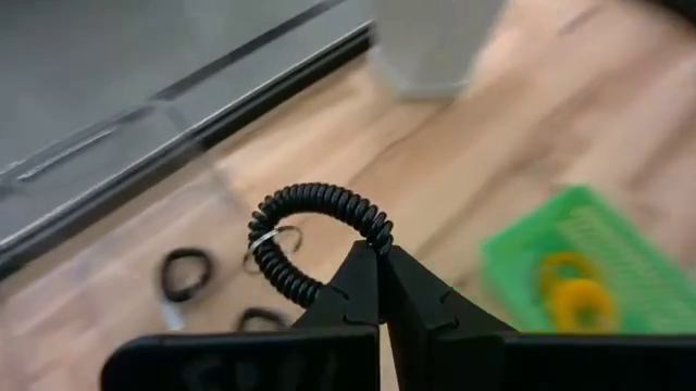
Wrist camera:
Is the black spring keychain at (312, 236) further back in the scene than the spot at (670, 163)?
no

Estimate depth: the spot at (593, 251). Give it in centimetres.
30.7 centimetres

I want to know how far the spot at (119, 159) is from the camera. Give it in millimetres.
375 millimetres

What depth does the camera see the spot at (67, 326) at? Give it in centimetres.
29.4 centimetres

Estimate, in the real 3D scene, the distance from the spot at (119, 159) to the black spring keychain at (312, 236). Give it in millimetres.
231 millimetres

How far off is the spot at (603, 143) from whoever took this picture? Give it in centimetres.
40.2 centimetres

